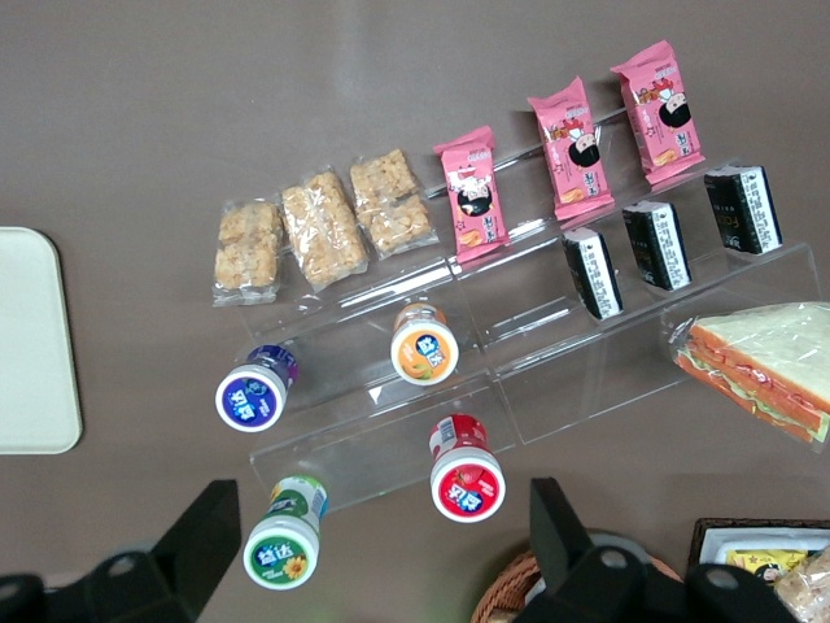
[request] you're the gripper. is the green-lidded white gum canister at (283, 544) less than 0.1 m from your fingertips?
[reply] no
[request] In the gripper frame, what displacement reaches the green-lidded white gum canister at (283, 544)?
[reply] 0.095 m to the left, 0.149 m down and 0.201 m forward
